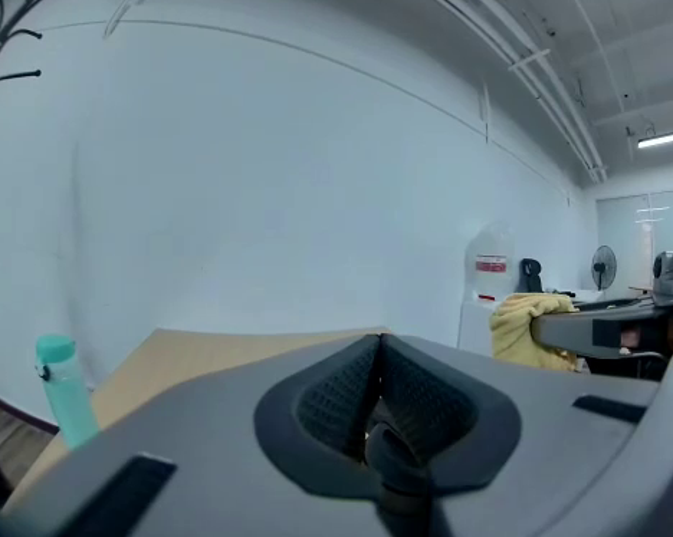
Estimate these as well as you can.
> Say the depth of the point at (411,326). Reply in plain English.
Close to 4.1 ft.
> Camera-wise, the point at (551,243) or the point at (252,135), which is closer? Reply in plain English.
That's the point at (252,135).
> Any idea how far the point at (509,50) is from the point at (551,243)? Reply in plain English.
Close to 7.4 ft.
